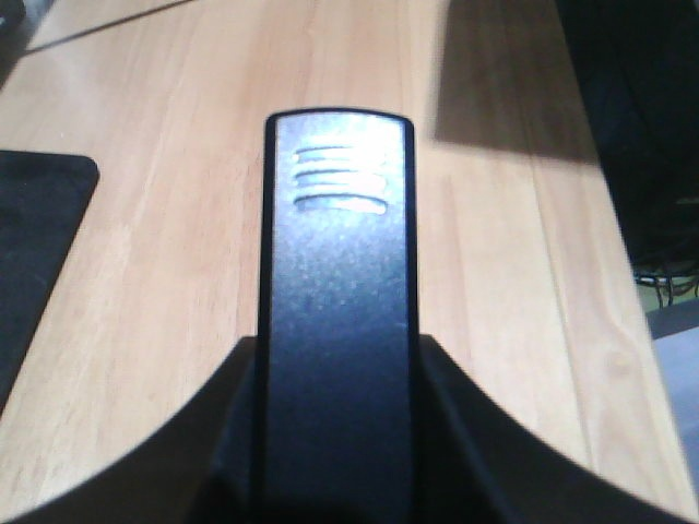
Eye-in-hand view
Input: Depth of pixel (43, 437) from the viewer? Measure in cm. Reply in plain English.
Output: The z-distance from the camera to pixel (43, 437) is 23.3 centimetres.
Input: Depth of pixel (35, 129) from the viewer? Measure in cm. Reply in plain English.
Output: The z-distance from the camera to pixel (35, 129) is 33.5 centimetres.
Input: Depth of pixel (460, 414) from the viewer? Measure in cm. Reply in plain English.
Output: The z-distance from the camera to pixel (460, 414) is 8.2 centimetres.
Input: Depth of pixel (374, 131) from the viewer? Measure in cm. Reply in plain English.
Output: The z-distance from the camera to pixel (374, 131) is 10.7 centimetres.
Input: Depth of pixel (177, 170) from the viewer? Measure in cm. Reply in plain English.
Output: The z-distance from the camera to pixel (177, 170) is 31.2 centimetres.
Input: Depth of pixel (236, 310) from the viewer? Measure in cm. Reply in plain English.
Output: The z-distance from the camera to pixel (236, 310) is 26.4 centimetres.
